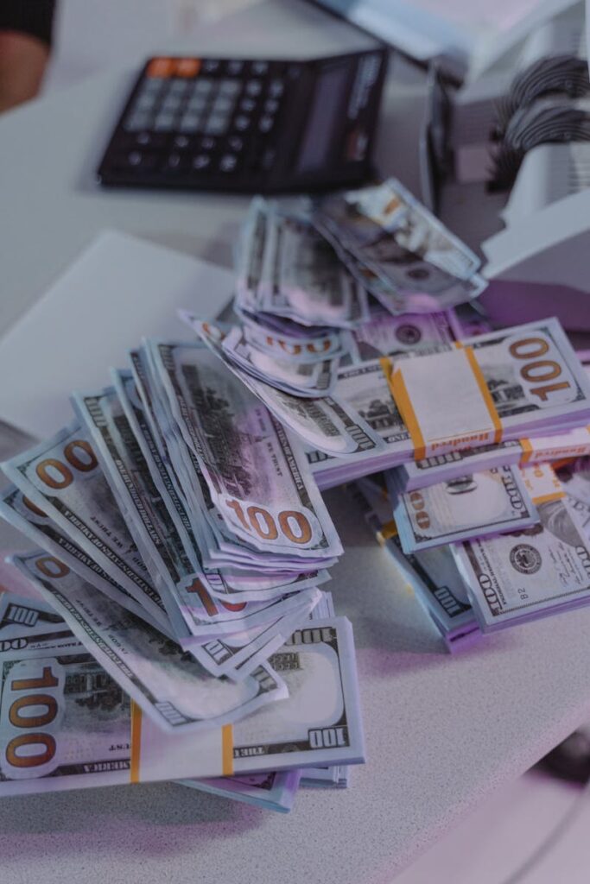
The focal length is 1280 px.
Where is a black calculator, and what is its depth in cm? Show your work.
Position in the image: (249, 124)
Opposite edges: (111, 138), (376, 111)
Size in the image = √((376 - 111)² + (138 - 111)²) = 266 px
Real size ≈ 17.4 cm
Distance from the camera = focal length · real size / size in the image = 1280 · 17.4 / 266 = 83.7 cm
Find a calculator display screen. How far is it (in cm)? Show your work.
Position in the image: (322, 118)
Opposite edges: (306, 172), (339, 65)
Size in the image = √((339 - 306)² + (172 - 65)²) = 112 px
Real size ≈ 7.3 cm
Distance from the camera = focal length · real size / size in the image = 1280 · 7.3 / 112 = 83.4 cm
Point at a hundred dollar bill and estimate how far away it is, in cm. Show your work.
Position in the image: (173, 557)
Opposite edges: (74, 395), (255, 666)
Size in the image = √((255 - 74)² + (666 - 395)²) = 326 px
Real size ≈ 15.3 cm
Distance from the camera = focal length · real size / size in the image = 1280 · 15.3 / 326 = 60.1 cm
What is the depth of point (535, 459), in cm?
64.7
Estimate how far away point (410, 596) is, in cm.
64.3
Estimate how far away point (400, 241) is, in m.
0.762
